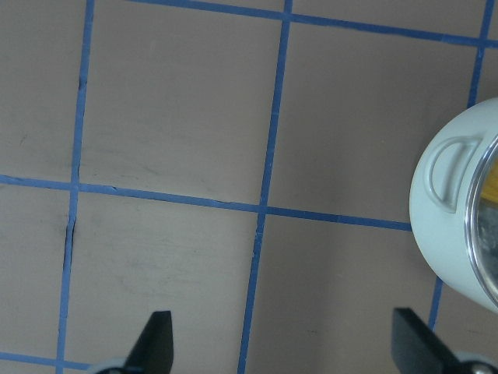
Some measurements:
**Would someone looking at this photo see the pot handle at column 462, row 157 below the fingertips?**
No.

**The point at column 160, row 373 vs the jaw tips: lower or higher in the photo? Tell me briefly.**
In the photo, the point at column 160, row 373 appears lower than the jaw tips.

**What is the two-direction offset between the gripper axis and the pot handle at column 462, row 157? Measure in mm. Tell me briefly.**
Shift 192 mm to the right and 67 mm up.

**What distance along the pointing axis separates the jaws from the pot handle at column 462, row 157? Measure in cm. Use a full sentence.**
To be level with the pot handle at column 462, row 157, the gripper must still advance 19.5 cm.

